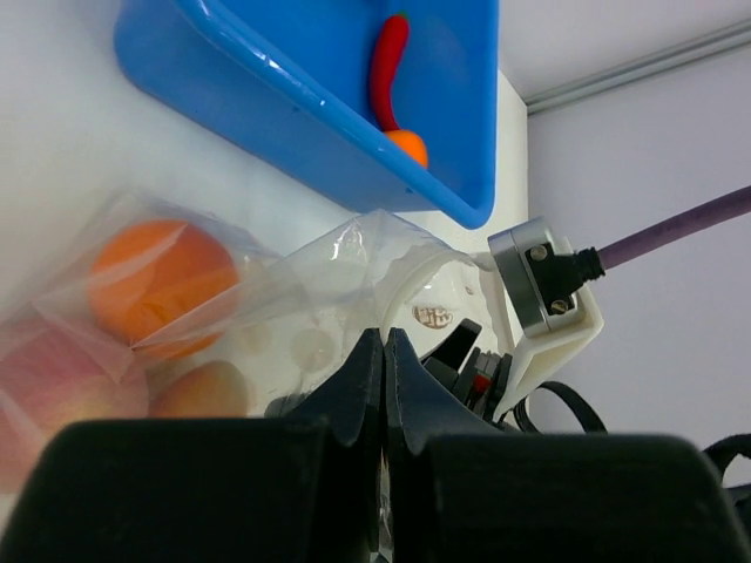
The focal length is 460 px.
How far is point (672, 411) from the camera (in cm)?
64.4
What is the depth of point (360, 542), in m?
0.07
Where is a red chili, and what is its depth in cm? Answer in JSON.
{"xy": [394, 32], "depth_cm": 47.3}
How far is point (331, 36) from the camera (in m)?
0.44
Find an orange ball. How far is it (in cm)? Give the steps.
Location: (413, 141)
Edges: (395, 130), (427, 157)
Apparent span = sqrt((427 - 395)**2 + (157 - 130)**2) = 42 px
Physical span ~ 3.7 cm
Depth = focal length * physical span / apparent span = 460 * 3.7 / 42 = 40.5 cm
